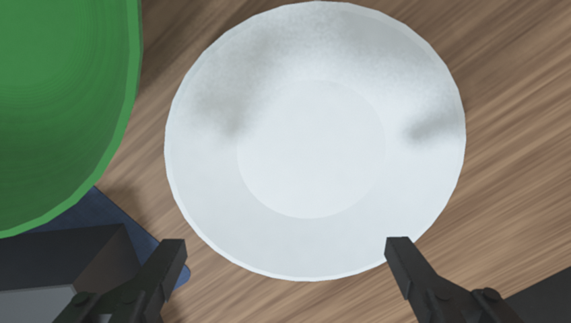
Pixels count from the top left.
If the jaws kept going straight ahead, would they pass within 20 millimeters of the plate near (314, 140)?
nope
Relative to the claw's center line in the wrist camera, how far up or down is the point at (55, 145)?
32 millimeters up
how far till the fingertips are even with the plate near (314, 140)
57 millimeters
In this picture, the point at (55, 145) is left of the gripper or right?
left
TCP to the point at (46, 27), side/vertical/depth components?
112 millimeters left, 83 millimeters up, 54 millimeters forward
